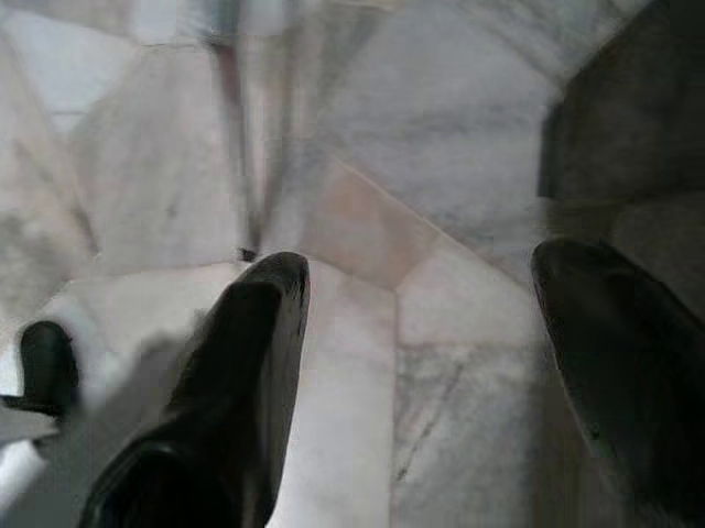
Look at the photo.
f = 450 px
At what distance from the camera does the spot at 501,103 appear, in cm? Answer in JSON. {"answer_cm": 69.0}
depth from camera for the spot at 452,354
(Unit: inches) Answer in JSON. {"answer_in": 27.4}
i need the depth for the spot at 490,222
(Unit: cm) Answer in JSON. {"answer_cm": 69.5}
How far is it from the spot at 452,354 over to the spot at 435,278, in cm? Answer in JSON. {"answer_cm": 12.2}
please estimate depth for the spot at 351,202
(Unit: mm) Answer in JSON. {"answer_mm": 674}
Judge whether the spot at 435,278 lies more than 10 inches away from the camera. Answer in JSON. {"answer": true}
